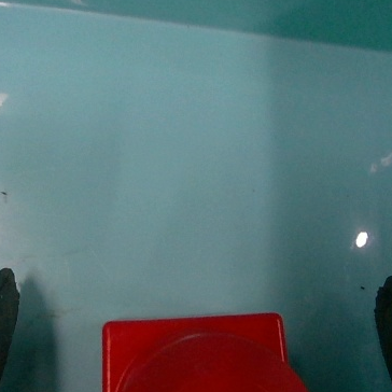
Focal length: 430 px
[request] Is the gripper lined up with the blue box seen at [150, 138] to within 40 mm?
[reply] Yes.
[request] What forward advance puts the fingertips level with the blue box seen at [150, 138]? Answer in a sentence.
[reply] Ignoring sideways offset, the blue box seen at [150, 138] is ahead of the fingertips along the gripper's pointing direction by 3.2 cm.
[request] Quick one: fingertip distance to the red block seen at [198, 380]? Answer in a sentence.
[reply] Right now, the red block seen at [198, 380] is 3.5 cm from the gripper tips.
